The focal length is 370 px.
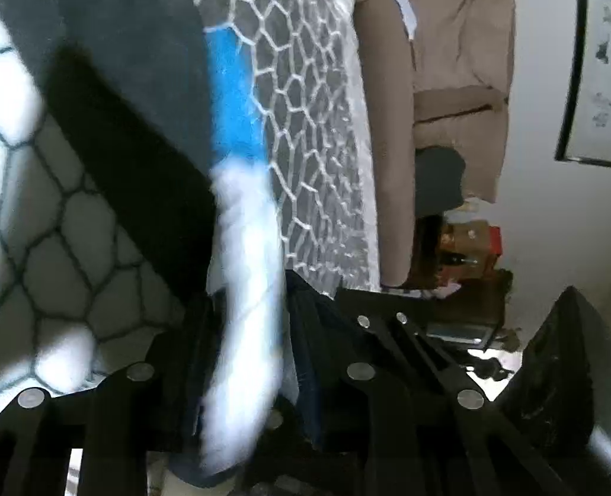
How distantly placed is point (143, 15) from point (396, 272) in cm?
152.9

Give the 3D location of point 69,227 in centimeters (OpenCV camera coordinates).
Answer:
(-6.6, -0.5, 8.8)

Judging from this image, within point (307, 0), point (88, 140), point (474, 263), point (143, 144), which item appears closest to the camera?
point (88, 140)

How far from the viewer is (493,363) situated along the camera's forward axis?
10.160 ft

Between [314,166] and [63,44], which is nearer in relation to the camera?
[63,44]

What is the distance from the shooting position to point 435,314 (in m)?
2.54

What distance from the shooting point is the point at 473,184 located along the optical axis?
1.65 m

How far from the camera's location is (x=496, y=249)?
7.121ft

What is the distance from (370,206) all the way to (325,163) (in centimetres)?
25.8

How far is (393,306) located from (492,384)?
3.68 m

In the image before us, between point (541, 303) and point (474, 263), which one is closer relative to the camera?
point (474, 263)

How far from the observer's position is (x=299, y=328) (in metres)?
0.10

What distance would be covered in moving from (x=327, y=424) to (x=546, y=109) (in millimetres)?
2035

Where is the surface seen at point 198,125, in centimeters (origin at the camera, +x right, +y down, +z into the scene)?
(-4.3, -5.0, 13.9)

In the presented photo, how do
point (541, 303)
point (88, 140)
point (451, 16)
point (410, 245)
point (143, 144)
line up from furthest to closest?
1. point (541, 303)
2. point (410, 245)
3. point (451, 16)
4. point (143, 144)
5. point (88, 140)

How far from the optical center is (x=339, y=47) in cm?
31.9

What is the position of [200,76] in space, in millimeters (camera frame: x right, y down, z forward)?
(-42, -71, 134)

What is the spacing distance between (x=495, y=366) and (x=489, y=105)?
264.0 cm

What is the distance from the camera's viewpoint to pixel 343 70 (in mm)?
341

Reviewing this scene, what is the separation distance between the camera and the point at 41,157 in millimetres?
75

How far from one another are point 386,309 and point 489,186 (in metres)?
1.57

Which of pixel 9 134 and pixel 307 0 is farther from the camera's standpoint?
pixel 307 0

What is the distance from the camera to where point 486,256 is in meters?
2.16
